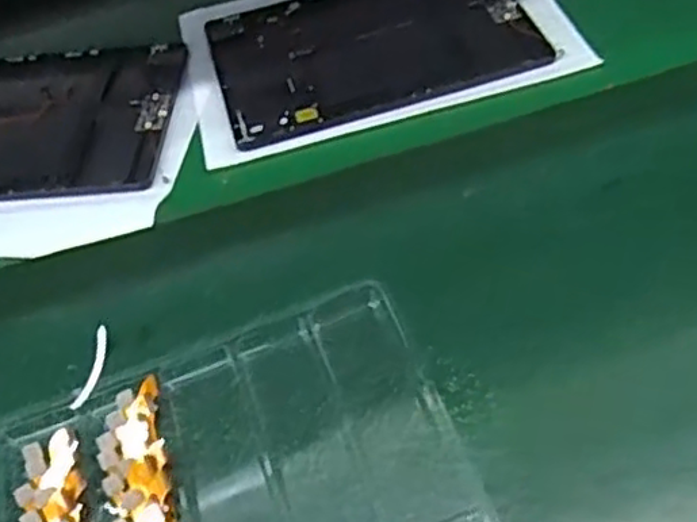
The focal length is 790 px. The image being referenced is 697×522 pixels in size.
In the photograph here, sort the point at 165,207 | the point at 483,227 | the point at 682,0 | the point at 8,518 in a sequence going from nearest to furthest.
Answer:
the point at 8,518 → the point at 483,227 → the point at 165,207 → the point at 682,0

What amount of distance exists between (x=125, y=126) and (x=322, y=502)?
328 millimetres

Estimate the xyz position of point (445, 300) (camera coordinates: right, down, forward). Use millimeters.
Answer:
(55, 22, 439)

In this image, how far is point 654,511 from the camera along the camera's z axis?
36.4cm

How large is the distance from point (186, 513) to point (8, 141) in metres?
0.345

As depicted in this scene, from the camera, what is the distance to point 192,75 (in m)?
0.610

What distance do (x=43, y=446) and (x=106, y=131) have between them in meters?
0.253

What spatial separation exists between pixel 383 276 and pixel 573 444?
5.42 inches

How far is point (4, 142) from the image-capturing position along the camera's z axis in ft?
1.942

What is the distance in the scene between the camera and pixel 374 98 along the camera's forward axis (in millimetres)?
560

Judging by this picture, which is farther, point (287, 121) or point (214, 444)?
point (287, 121)

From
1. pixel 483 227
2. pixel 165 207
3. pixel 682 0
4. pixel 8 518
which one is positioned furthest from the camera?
pixel 682 0

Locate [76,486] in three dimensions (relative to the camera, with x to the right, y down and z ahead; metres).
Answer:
(-0.133, 0.110, 0.396)

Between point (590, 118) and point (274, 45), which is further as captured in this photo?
point (274, 45)

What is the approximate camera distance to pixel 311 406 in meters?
0.414

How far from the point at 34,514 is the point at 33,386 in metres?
0.078

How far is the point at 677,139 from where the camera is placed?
0.481m

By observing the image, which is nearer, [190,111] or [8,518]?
[8,518]

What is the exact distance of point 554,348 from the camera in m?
0.420

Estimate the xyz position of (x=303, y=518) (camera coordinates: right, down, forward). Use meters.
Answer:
(-0.021, 0.122, 0.376)

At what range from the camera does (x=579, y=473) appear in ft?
1.237

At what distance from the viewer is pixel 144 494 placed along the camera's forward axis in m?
0.386

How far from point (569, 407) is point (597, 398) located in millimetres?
16
